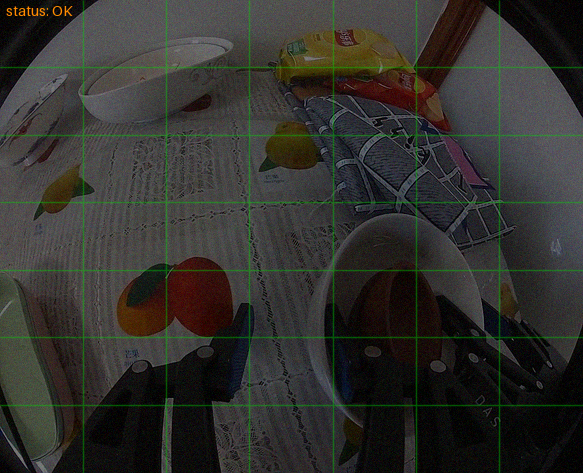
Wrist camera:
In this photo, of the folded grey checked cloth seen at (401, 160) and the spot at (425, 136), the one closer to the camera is the folded grey checked cloth seen at (401, 160).
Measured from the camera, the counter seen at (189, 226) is 0.15 meters away.
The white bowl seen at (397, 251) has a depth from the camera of 0.13 meters.
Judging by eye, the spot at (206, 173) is 0.17 meters from the camera.
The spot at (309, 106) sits 0.18 meters from the camera.
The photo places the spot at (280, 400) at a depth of 0.12 meters.
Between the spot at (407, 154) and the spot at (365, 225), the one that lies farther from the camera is the spot at (407, 154).
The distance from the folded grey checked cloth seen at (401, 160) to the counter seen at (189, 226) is 0.16 meters.
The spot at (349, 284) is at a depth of 0.13 meters.
